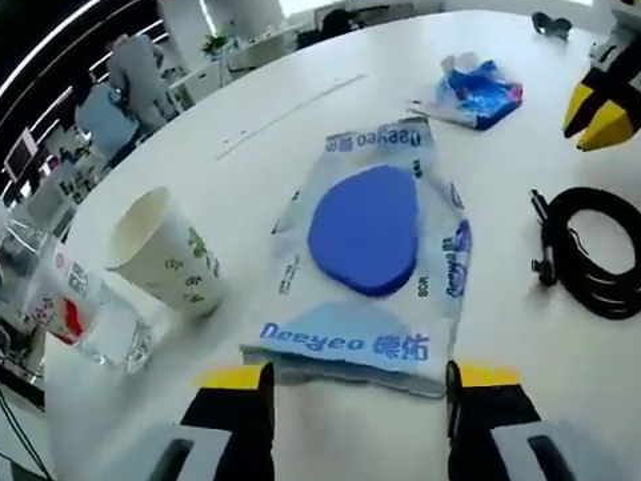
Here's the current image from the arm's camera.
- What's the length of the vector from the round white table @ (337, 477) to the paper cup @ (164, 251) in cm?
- 15.2 cm.
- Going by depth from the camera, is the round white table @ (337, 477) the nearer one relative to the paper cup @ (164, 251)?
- Yes.
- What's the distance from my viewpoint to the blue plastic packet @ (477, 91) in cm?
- 26.3 cm.
